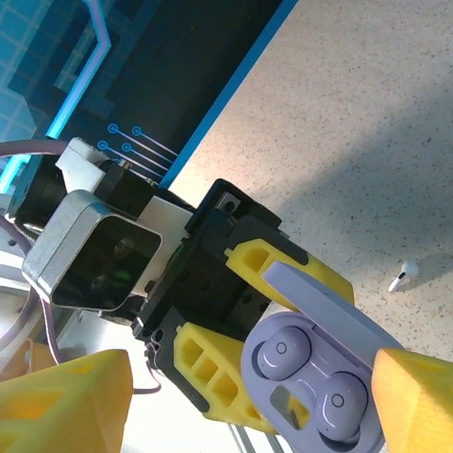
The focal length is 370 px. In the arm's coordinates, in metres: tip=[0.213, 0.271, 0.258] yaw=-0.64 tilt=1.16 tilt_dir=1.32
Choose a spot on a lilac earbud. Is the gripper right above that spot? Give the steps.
Lilac earbud: at (284, 353)
Where the gripper would land: (341, 387)
Error right in the image ≈ -0.018 m
Error up in the image ≈ 0.013 m
Image right, in the arm's axes = (cos(yaw), sin(yaw)) = (cos(-0.64), sin(-0.64)) = (0.802, -0.597)
Image up, in the arm's axes = (-sin(yaw), cos(yaw)) = (0.597, 0.802)
Move = error right × image right + error up × image up = -0.018 × (0.802, -0.597) + 0.013 × (0.597, 0.802) = (-0.007, 0.021) m
New position = tip + move = (0.213, 0.271) + (-0.007, 0.021) = (0.206, 0.292) m
Length of the move = √((-0.007)² + 0.021²) = 0.022 m
Lined up (within 0.02 m)? 0.022 ≥ 0.02, so no
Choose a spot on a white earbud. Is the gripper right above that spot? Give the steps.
White earbud: at (410, 271)
Where the gripper would land: (341, 387)
Error right in the image ≈ -0.027 m (as if seen from straight overhead; perspective puts the point's pixel right of the landing spot)
Error up in the image ≈ 0.116 m
Image right, in the arm's axes = (cos(yaw), sin(yaw)) = (cos(-0.64), sin(-0.64)) = (0.802, -0.597)
Image up, in the arm's axes = (-sin(yaw), cos(yaw)) = (0.597, 0.802)
Move = error right × image right + error up × image up = -0.027 × (0.802, -0.597) + 0.116 × (0.597, 0.802) = (0.048, 0.109) m
New position = tip + move = (0.213, 0.271) + (0.048, 0.109) = (0.261, 0.380) m
Length of the move = √(0.048² + 0.109²) = 0.119 m
Lined up (within 0.02 m)? 0.119 ≥ 0.02, so no
